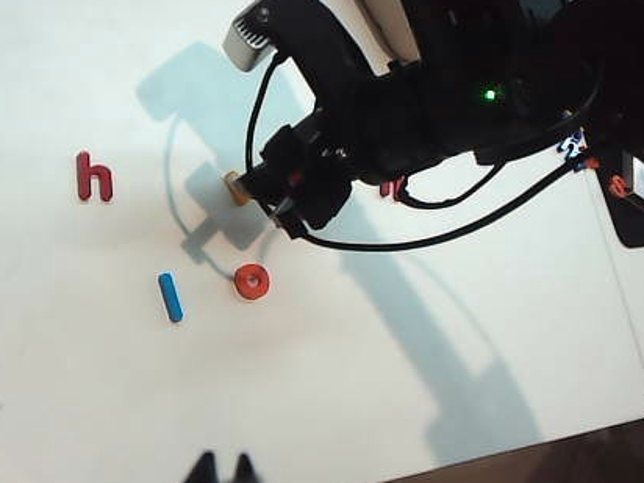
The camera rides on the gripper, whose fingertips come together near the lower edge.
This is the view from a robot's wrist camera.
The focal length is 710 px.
end effector advance needed to reach the blue bar	304mm
L/R offset from the jaws to the blue bar	75mm left
